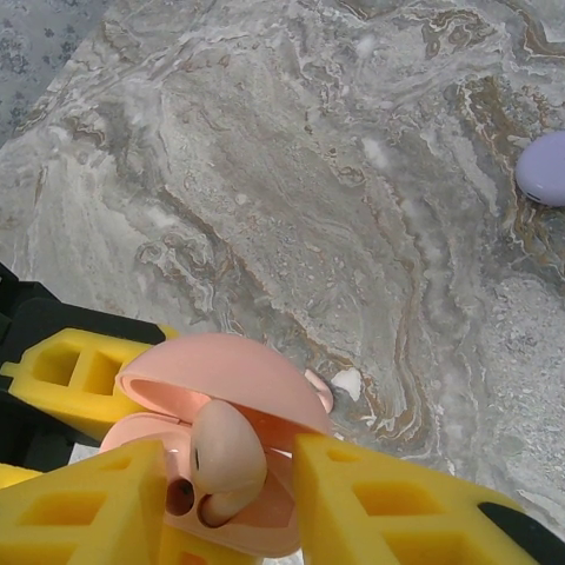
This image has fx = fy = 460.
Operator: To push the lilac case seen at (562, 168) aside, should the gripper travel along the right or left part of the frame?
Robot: right
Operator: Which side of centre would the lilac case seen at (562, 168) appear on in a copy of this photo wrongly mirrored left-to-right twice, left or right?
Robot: right
